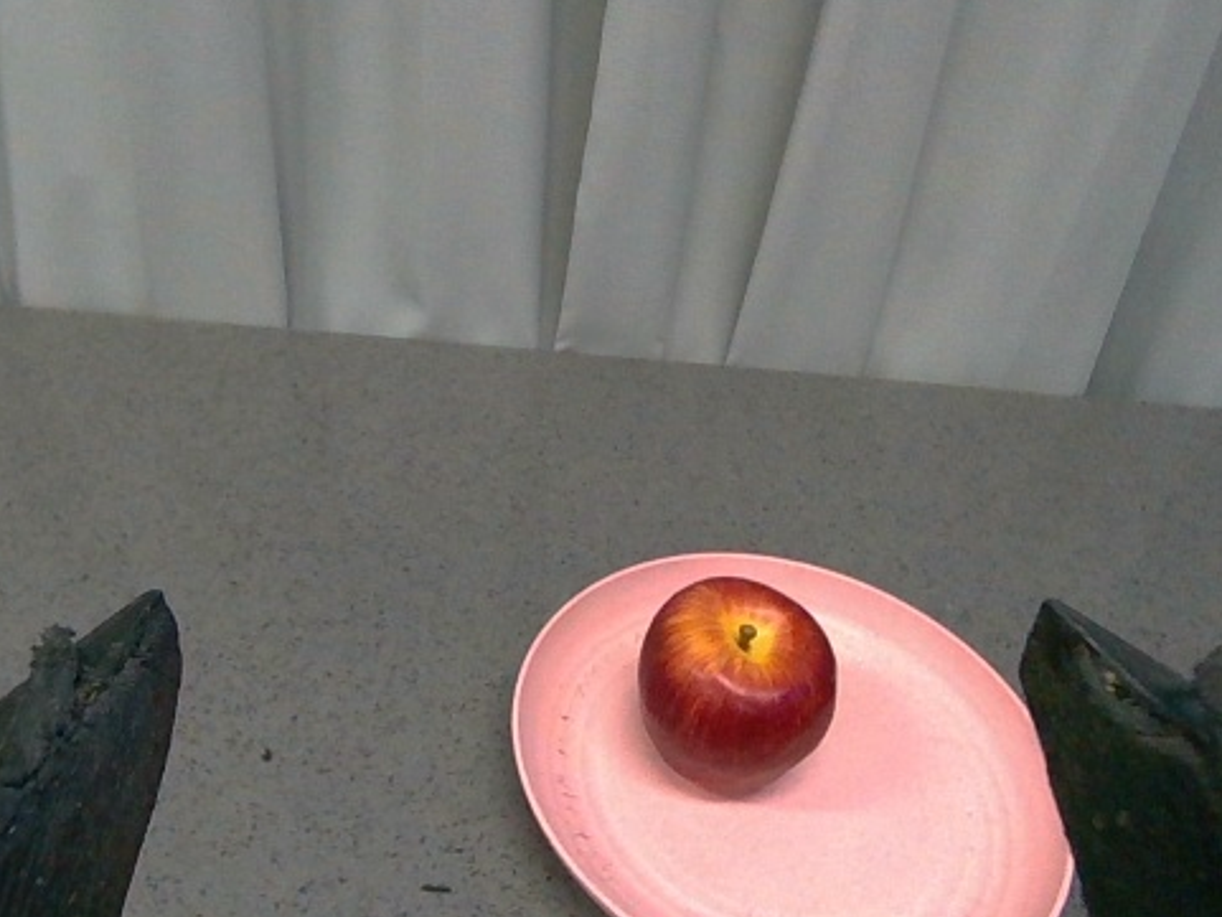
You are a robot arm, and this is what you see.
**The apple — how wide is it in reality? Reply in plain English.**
The apple has a width of 7.8 cm.

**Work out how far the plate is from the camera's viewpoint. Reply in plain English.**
From the viewpoint of this photo, the plate is 39.3 cm away.

